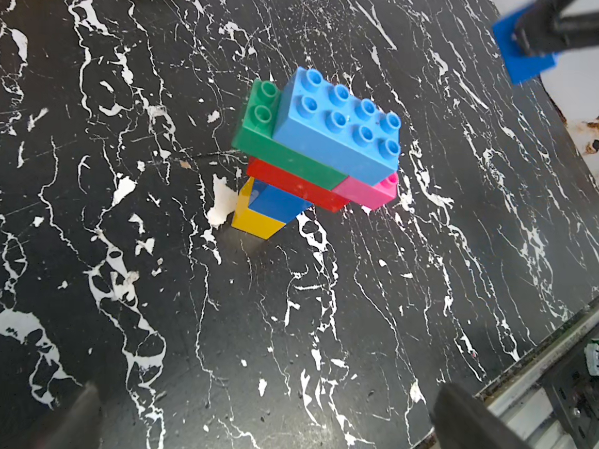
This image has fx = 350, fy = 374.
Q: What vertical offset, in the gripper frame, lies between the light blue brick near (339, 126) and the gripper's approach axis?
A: Nudge it 0.046 meters up.
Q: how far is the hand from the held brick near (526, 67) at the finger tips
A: Close to 0.188 meters.
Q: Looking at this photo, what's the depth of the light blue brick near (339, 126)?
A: About 0.163 meters from the camera.
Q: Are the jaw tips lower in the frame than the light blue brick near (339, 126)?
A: Yes.
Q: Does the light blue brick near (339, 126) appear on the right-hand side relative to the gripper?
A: Yes
